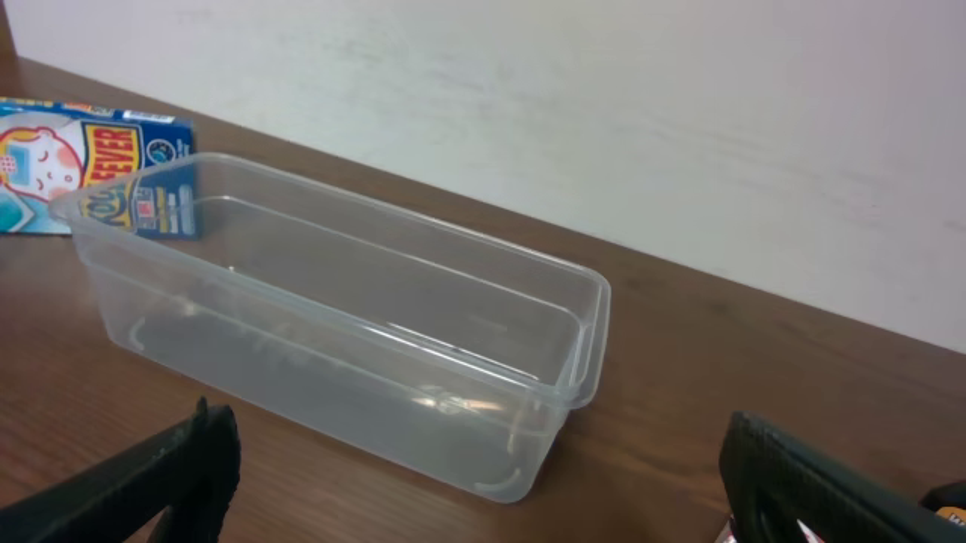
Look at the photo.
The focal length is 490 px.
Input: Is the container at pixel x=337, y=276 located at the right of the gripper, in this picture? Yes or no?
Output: no
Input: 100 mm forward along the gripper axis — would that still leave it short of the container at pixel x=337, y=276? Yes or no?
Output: yes
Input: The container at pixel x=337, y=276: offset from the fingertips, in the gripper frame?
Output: 113 mm to the left; 93 mm down; 274 mm forward
